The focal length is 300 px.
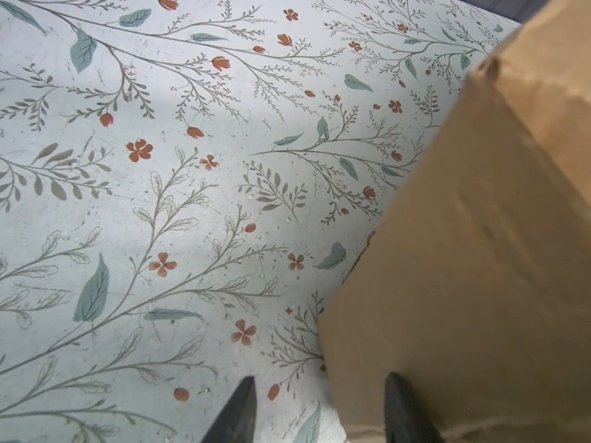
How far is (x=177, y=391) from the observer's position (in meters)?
0.168

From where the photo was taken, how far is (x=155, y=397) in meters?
0.165

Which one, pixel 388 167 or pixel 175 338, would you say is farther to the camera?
pixel 388 167

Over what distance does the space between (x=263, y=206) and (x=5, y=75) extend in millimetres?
186

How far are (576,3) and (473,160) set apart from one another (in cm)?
4.6

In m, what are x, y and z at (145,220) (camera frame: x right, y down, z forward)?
(-0.094, -0.001, 0.200)

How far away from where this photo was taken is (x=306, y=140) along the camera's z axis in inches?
10.12

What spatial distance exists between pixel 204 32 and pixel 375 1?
23.0 centimetres

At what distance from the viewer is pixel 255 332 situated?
0.617ft

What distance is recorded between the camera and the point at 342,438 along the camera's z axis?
0.176m

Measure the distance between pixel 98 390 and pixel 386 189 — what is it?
0.227 m

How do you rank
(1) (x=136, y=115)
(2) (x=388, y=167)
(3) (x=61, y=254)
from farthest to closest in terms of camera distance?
1. (2) (x=388, y=167)
2. (1) (x=136, y=115)
3. (3) (x=61, y=254)

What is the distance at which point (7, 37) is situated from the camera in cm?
22.8

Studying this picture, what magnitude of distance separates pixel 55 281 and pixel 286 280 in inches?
5.04

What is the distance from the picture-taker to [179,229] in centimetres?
20.3

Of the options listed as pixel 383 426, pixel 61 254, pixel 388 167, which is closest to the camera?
pixel 383 426

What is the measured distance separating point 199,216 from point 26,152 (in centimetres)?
10.7

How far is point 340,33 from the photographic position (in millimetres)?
327

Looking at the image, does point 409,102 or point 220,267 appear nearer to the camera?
point 220,267

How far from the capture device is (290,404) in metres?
0.177

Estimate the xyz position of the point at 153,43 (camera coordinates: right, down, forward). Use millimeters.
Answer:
(-115, -136, 257)

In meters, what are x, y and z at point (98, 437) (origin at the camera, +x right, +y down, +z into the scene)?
(-0.094, 0.097, 0.154)

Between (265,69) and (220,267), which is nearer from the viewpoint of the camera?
(220,267)
